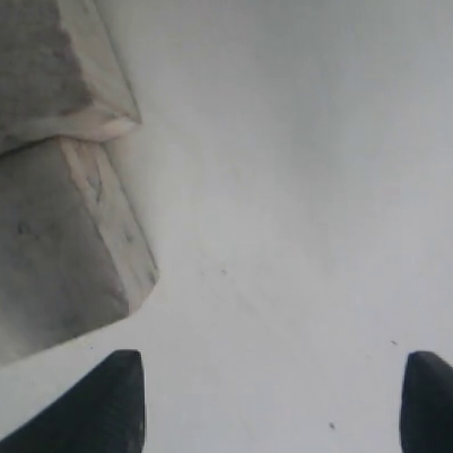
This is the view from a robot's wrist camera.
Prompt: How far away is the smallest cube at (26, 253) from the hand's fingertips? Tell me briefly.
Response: The fingertips are 0.06 meters from the smallest cube at (26, 253).

